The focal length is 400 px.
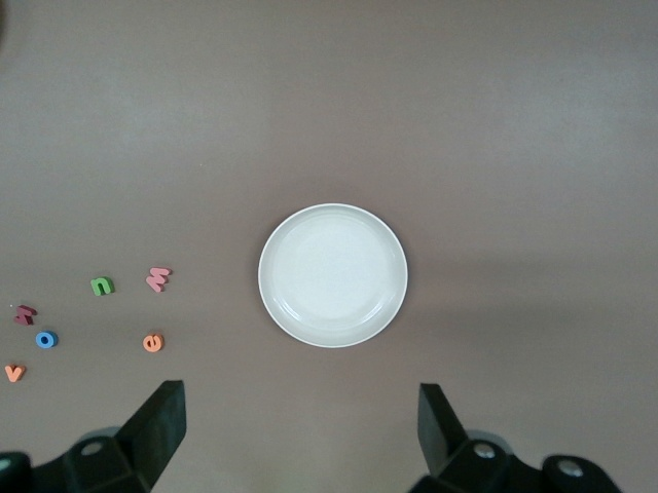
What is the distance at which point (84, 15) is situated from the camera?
1.624ft

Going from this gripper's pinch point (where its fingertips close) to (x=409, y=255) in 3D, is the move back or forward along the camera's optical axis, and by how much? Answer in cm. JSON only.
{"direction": "forward", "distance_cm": 38.5}

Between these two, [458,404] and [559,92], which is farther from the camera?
[458,404]

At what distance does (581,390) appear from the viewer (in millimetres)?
585

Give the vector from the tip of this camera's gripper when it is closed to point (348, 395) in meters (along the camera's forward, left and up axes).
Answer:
(0.424, -0.035, -0.159)

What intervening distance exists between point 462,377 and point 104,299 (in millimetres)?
528

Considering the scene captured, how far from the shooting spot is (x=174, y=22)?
19.52 inches

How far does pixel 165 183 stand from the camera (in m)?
0.53

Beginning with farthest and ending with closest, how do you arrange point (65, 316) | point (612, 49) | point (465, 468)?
point (65, 316)
point (612, 49)
point (465, 468)

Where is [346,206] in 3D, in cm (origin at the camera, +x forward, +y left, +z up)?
(51.6, -2.0, 5.3)

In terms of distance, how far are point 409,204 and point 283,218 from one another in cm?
17.2

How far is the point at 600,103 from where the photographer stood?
0.51 meters

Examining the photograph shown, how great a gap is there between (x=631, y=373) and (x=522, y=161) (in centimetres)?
35.7

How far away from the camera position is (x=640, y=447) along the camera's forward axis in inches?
23.62

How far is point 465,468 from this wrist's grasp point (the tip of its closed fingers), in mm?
79

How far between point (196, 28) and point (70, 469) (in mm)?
530

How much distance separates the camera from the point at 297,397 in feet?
1.93

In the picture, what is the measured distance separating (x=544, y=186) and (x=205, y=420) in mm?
592

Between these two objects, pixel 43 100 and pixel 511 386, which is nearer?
pixel 43 100

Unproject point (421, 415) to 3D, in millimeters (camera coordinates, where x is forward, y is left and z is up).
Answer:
(141, -32, -60)

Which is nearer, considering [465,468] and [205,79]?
[465,468]

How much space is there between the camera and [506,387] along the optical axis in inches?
23.02

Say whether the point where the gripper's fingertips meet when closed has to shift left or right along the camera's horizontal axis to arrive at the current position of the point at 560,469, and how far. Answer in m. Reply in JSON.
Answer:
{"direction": "right", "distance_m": 0.066}

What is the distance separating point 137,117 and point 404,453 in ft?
2.02

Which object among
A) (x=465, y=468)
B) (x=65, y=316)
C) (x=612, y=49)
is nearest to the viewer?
(x=465, y=468)

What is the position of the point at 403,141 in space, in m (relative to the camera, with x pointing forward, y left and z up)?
(0.522, -0.094, 0.140)

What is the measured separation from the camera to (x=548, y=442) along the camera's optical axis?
0.60 m
